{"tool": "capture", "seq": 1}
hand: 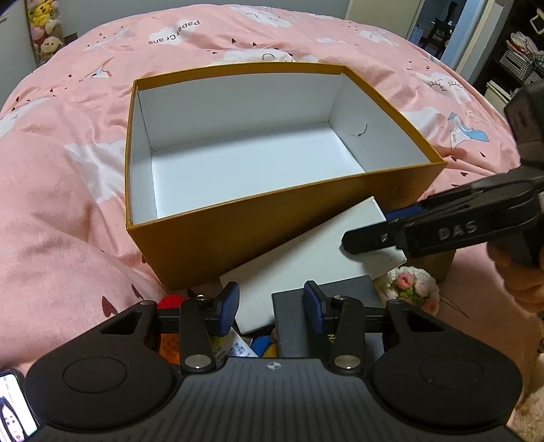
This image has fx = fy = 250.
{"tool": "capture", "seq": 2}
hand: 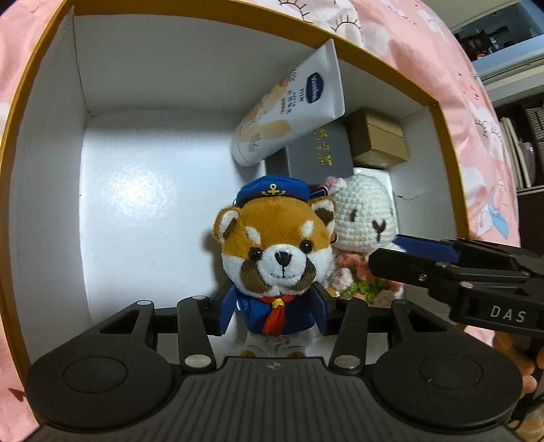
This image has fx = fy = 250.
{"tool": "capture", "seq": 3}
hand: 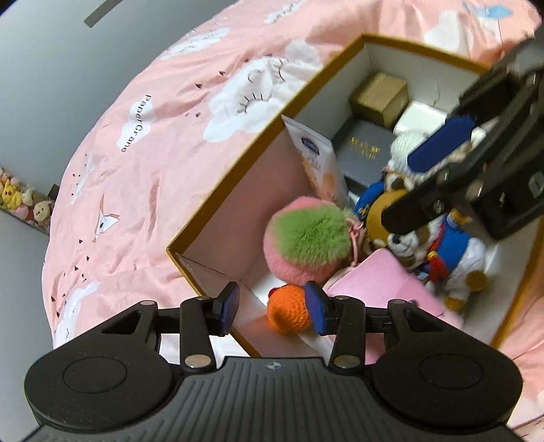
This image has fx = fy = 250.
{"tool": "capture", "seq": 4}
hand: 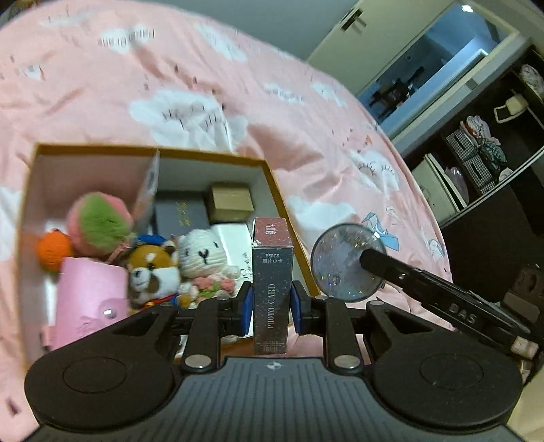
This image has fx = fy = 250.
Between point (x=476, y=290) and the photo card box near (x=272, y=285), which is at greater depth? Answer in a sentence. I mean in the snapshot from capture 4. Between point (x=476, y=290) and the photo card box near (x=272, y=285), the greater distance from the camera belongs to point (x=476, y=290).
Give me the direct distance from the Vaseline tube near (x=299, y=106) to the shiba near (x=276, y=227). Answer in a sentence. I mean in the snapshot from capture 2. Measured in 3D, the distance from the Vaseline tube near (x=299, y=106) to the shiba near (x=276, y=227) is 72 millimetres.
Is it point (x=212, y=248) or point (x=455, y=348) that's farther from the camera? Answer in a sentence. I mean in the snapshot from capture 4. Of point (x=212, y=248) and point (x=455, y=348), the more distant from the viewpoint is point (x=212, y=248).
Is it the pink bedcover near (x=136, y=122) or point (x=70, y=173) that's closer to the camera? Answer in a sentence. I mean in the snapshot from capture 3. Looking at the pink bedcover near (x=136, y=122) and point (x=70, y=173), the camera sits closer to the pink bedcover near (x=136, y=122).
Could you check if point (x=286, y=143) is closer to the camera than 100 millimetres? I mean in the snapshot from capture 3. nope
